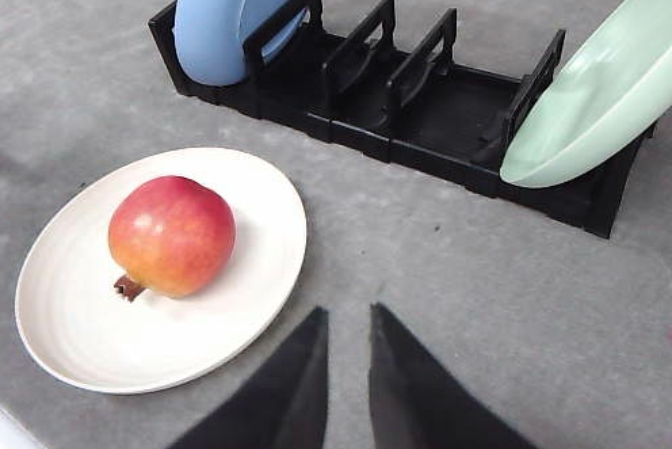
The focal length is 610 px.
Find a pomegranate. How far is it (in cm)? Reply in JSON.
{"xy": [172, 238], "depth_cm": 37.6}
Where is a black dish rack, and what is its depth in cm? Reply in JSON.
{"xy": [362, 101], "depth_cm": 52.4}
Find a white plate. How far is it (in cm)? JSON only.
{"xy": [248, 189], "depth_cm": 47.2}
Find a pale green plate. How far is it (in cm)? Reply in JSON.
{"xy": [633, 60], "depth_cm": 43.0}
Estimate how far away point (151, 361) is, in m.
0.387
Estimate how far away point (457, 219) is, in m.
0.440
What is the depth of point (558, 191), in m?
0.412
